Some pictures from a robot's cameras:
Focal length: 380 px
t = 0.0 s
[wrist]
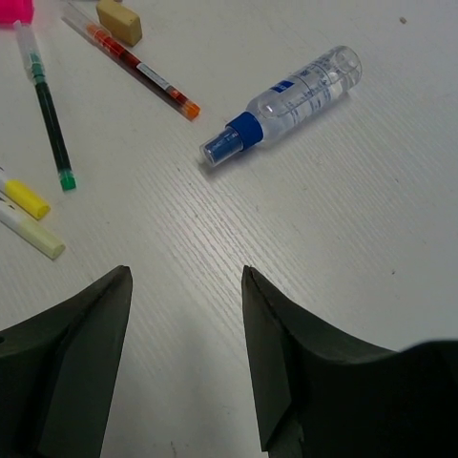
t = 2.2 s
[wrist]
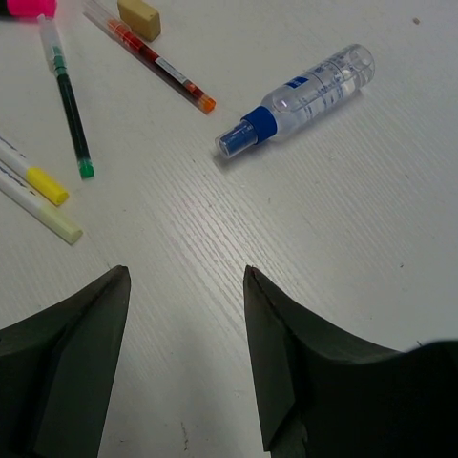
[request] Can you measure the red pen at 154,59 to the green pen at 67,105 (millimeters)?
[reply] 75
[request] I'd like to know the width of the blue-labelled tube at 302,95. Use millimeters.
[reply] 31
